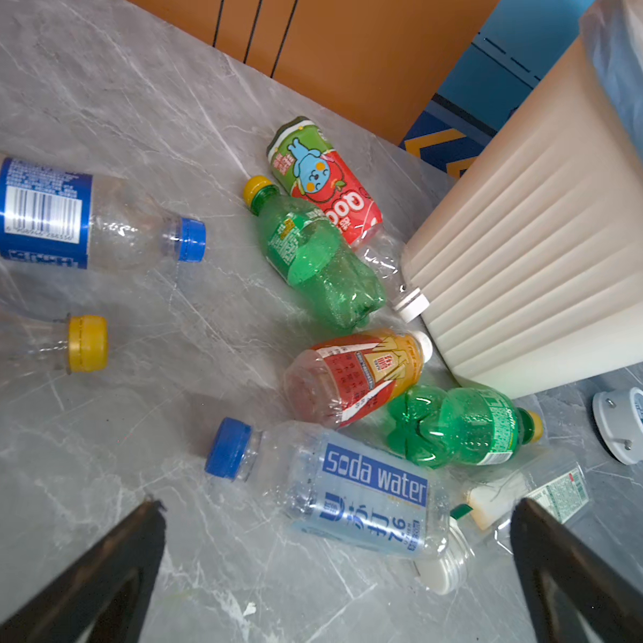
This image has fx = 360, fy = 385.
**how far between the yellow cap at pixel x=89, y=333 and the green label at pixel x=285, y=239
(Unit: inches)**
5.9

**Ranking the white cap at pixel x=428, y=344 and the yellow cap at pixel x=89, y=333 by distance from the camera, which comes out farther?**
white cap

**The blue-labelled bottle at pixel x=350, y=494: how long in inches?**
6.3

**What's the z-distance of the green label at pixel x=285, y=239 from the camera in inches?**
11.6

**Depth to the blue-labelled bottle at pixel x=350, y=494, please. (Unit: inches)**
8.5

